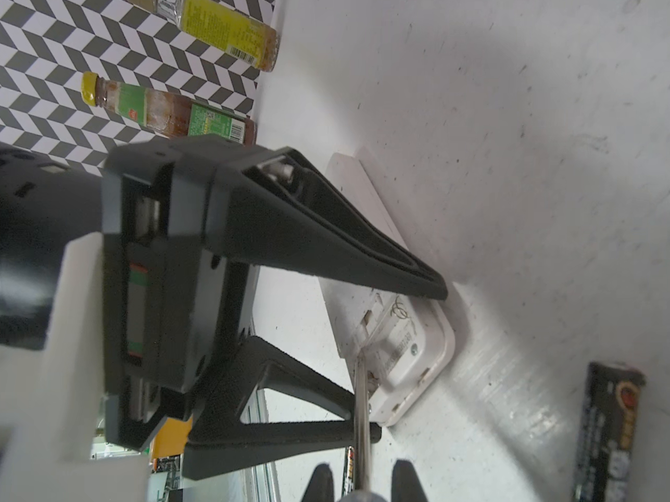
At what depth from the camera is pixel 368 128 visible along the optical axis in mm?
202

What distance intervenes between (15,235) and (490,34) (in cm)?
17.2

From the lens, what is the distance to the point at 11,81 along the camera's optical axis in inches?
22.59

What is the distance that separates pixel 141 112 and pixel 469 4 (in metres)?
0.46

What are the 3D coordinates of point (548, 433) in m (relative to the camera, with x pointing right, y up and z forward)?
(0.057, -0.045, 0.087)

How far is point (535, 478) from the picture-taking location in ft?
0.29

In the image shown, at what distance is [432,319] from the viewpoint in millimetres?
125

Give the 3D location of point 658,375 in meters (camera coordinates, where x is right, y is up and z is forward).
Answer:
(0.069, -0.025, 0.070)

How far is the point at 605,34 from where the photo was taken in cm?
9.4

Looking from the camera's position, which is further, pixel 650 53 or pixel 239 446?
pixel 239 446

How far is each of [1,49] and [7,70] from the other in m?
0.03

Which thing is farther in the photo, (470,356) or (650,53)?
(470,356)

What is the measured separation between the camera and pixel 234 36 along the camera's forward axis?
442 millimetres

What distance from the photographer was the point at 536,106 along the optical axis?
108 mm

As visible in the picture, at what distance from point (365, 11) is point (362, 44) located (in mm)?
23

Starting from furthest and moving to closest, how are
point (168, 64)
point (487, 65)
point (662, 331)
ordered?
point (168, 64), point (487, 65), point (662, 331)

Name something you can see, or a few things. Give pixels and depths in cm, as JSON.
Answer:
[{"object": "rounded white remote", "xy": [412, 359], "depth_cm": 12.4}]

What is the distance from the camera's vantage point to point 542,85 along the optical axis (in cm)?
10.8
